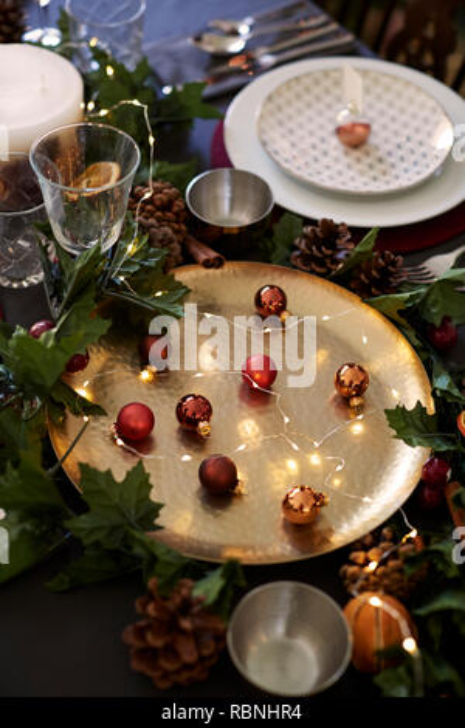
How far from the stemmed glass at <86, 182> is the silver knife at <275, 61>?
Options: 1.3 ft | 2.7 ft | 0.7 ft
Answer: 1.3 ft
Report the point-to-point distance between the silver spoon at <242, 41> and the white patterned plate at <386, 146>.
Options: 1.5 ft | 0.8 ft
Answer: 0.8 ft
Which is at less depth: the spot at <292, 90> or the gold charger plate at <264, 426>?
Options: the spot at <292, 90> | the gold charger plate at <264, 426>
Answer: the gold charger plate at <264, 426>
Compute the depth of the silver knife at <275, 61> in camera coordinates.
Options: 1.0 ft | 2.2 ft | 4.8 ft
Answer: 4.8 ft
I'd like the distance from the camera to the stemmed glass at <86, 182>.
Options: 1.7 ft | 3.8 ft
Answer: 3.8 ft
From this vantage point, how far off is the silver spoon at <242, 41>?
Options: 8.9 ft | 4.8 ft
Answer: 4.8 ft
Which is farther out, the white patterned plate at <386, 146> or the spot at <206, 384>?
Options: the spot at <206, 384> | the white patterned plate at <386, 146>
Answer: the white patterned plate at <386, 146>
